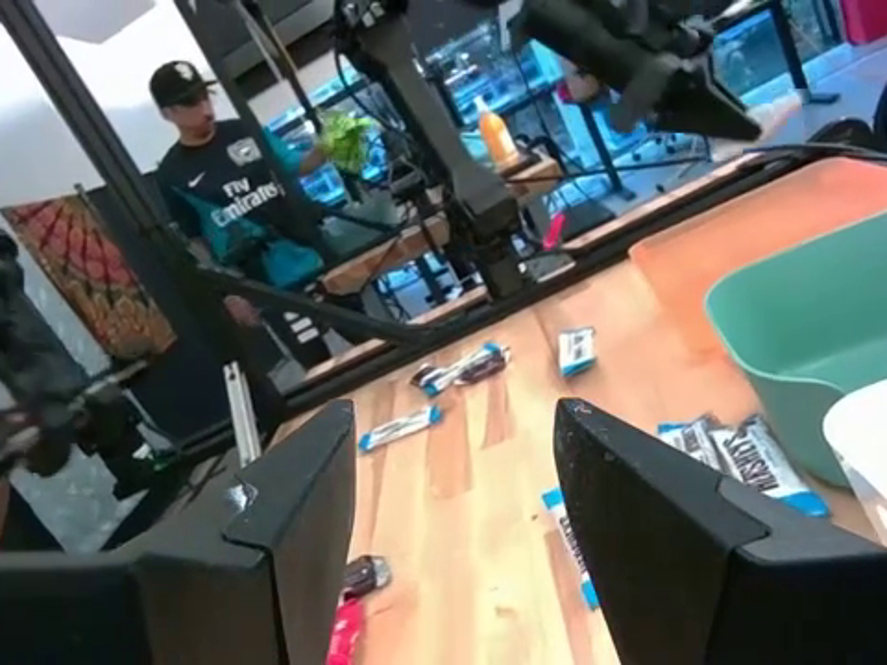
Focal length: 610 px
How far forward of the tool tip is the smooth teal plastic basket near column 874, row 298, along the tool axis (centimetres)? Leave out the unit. 24.9
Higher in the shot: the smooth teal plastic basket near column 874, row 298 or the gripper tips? the smooth teal plastic basket near column 874, row 298
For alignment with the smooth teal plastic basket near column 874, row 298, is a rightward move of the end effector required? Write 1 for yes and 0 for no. 1
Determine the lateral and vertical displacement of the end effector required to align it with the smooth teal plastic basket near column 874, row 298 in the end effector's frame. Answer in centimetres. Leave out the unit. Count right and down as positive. 26.6, 5.3
